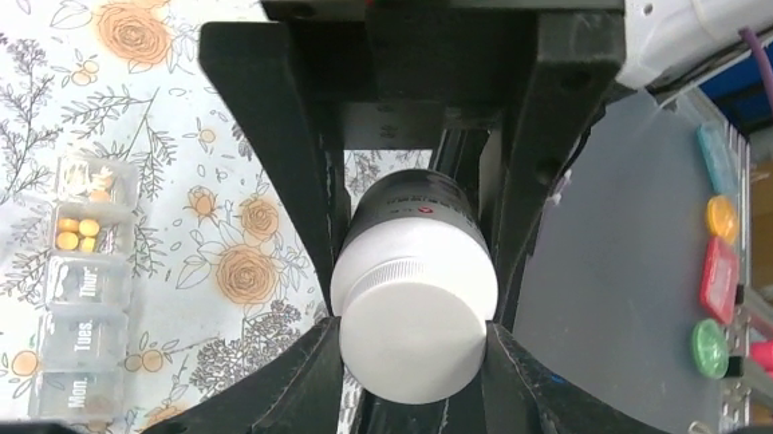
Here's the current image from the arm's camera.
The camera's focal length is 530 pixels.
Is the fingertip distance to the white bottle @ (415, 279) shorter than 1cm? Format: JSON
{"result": false}
